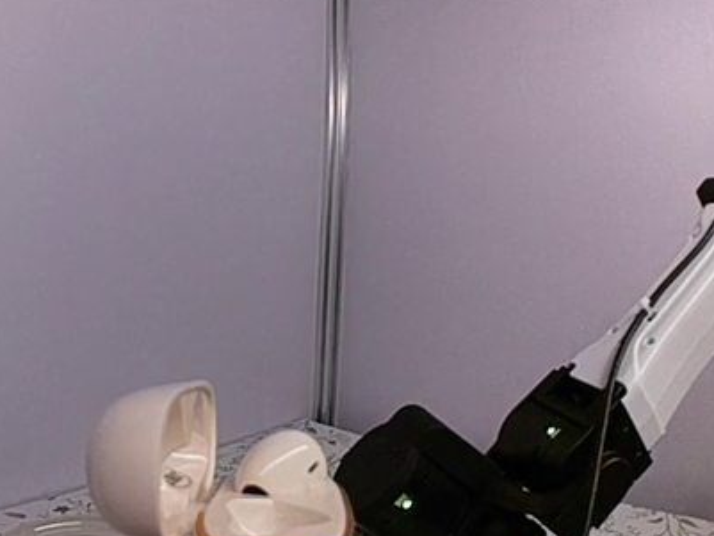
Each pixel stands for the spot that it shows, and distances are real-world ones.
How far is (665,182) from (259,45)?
0.620m

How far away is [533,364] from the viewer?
33.82 inches

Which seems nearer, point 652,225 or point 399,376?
point 652,225

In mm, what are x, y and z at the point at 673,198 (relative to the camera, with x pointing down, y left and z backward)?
(-89, -420, -729)

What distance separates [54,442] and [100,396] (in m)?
0.086

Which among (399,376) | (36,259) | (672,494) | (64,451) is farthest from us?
(399,376)

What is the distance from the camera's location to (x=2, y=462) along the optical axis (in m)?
0.596

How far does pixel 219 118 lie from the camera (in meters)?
0.835

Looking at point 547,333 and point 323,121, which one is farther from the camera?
point 323,121

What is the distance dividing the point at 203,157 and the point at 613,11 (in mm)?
614

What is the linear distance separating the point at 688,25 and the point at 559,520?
0.691 metres

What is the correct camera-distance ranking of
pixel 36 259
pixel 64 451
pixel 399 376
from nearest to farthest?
pixel 36 259
pixel 64 451
pixel 399 376

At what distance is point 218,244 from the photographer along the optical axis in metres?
0.854

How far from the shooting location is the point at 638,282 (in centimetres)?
76.4

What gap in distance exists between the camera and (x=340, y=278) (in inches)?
41.69

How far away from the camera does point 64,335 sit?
0.661 m

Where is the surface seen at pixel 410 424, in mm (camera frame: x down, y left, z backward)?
(81, -29, -308)

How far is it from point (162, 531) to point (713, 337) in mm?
364

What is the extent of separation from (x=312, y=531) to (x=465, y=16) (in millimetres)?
935

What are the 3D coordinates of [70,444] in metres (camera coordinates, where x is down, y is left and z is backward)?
(0.223, 0.352, -0.674)

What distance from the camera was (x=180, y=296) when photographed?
807 millimetres

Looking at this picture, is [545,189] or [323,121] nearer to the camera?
[545,189]

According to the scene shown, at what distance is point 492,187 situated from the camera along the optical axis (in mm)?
885
